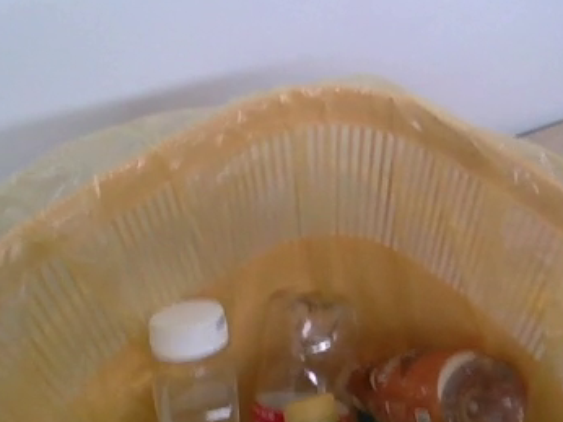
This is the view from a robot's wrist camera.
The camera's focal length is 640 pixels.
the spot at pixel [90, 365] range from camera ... 31 cm
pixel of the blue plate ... Not in frame
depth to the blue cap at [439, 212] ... Not in frame
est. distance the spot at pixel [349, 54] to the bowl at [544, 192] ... Not in frame
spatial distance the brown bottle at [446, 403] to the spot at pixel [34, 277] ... 20 cm
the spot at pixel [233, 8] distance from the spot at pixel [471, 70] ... 27 cm
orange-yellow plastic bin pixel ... [373, 118]
